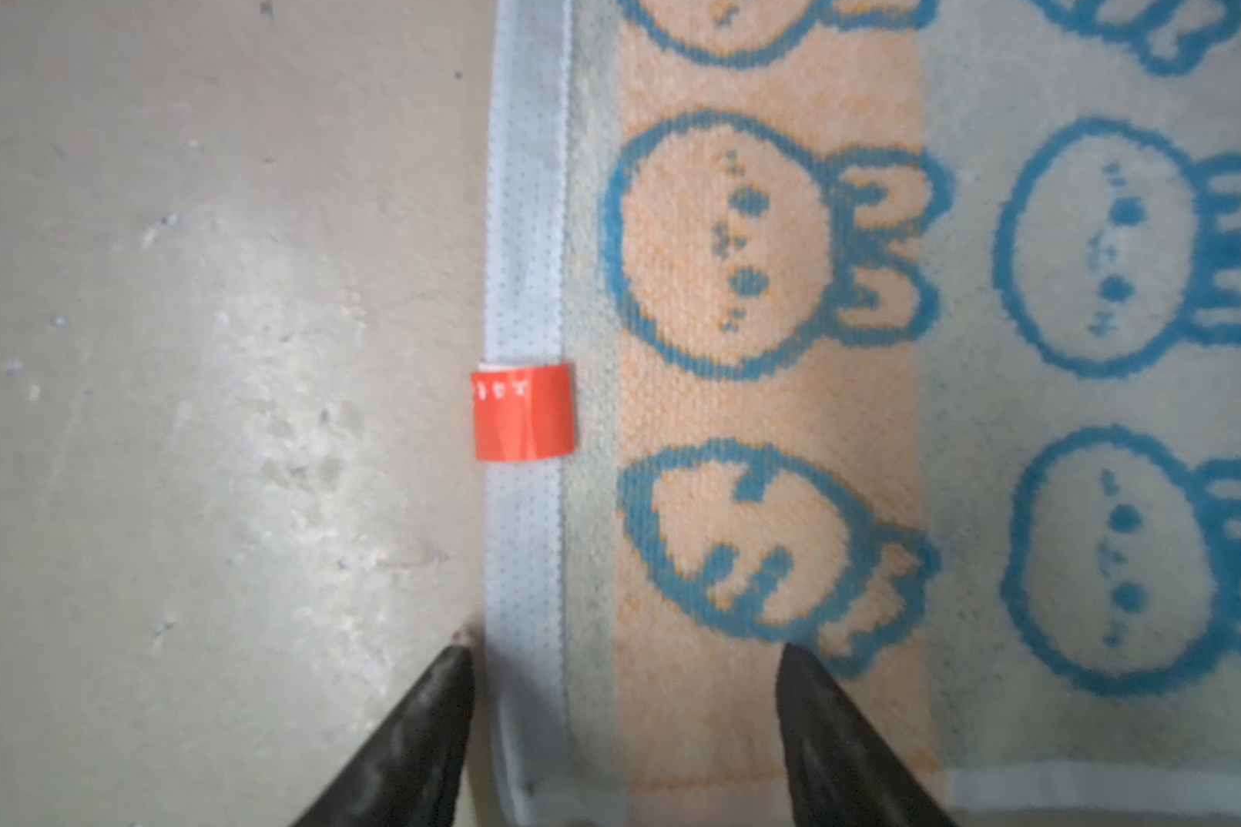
Planning a pinch grasp: is the orange tag narrower than the 4 centimetres finger gap? Return a boolean. Answer: true
I want to know how far the towel is from the camera. Answer: 10.4 centimetres
Estimate how far from the lens the orange tag is. Answer: 9.3 centimetres
